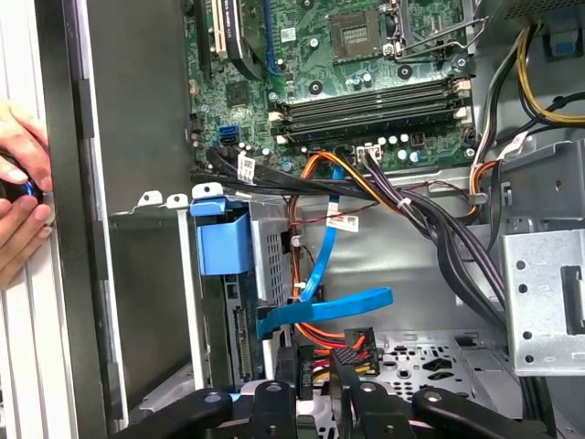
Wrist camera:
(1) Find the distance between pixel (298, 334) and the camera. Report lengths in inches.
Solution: About 10.2 inches.
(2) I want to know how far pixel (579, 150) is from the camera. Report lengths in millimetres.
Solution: About 151 millimetres.
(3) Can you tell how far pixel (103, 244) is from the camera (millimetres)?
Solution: About 193 millimetres.
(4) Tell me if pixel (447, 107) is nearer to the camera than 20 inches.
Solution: Yes.
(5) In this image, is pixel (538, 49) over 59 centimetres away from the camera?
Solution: No.
